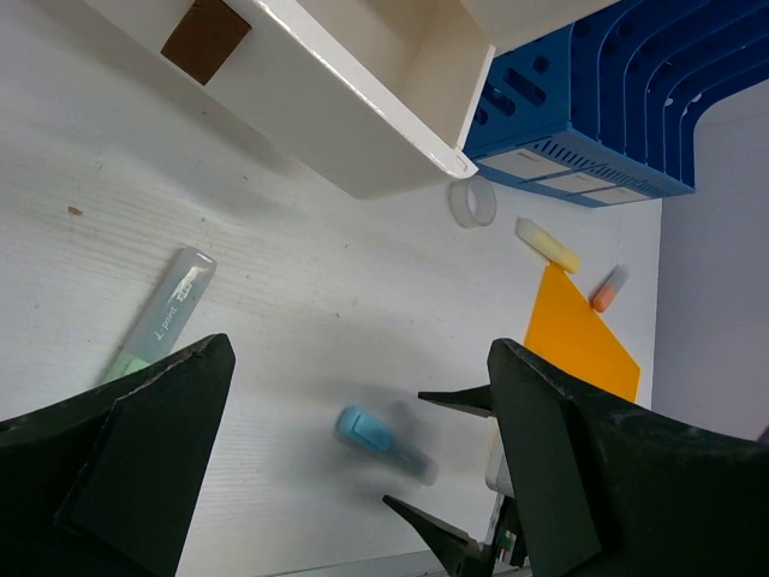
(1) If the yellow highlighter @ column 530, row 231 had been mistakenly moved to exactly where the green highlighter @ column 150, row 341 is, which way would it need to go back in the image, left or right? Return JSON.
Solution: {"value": "right"}
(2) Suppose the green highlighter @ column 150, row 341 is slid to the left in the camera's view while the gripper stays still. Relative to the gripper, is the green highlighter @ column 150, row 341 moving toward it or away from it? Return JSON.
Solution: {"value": "away from it"}
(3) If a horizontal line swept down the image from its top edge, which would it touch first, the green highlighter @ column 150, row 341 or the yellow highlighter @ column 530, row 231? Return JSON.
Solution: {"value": "the yellow highlighter"}
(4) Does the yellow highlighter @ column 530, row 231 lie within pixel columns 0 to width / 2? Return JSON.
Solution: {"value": "no"}
